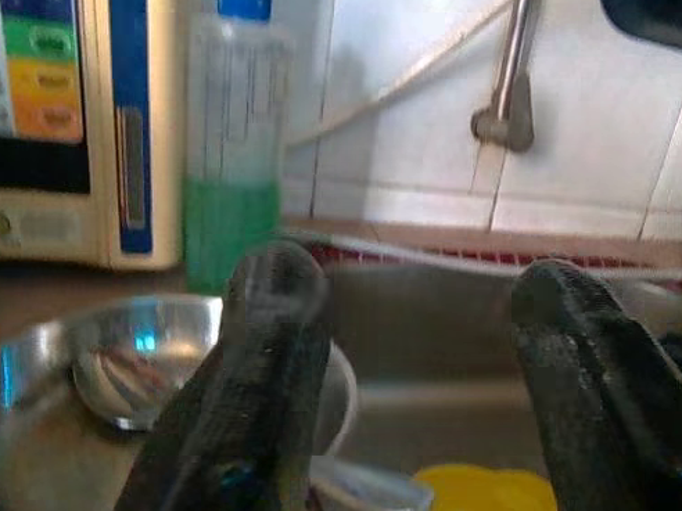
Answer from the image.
In this image, the depth of point (29, 416) is roughly 243 millimetres.
Along the camera's viewing axis, point (582, 11) is 516 millimetres out.
The camera is separated from point (146, 367) by 276 millimetres.
Measured from the camera, point (147, 118) is 323 millimetres away.
